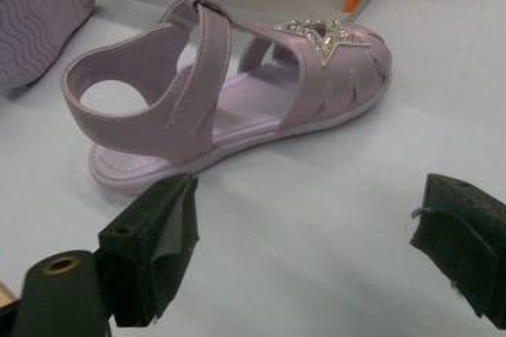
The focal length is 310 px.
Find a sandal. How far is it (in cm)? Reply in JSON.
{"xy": [149, 139], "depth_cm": 13.3}
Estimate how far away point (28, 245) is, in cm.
14.8
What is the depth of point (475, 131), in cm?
17.7
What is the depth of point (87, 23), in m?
0.287
